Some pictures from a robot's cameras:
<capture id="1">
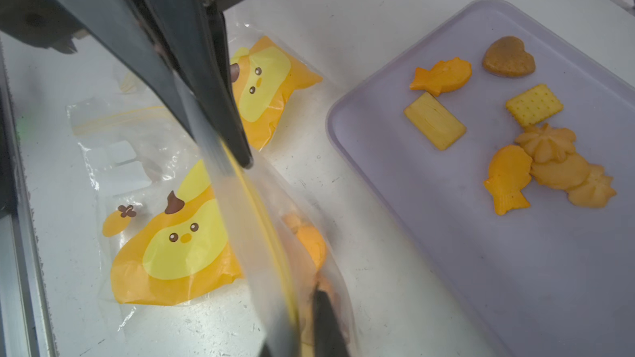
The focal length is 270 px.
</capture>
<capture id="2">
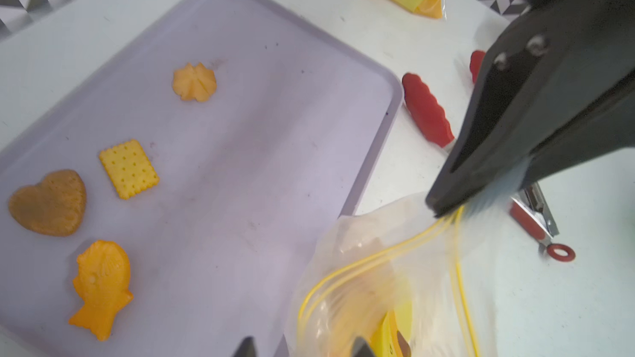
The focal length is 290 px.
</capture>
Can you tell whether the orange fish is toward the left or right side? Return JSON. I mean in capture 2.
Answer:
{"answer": "left"}
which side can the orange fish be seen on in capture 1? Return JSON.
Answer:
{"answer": "right"}
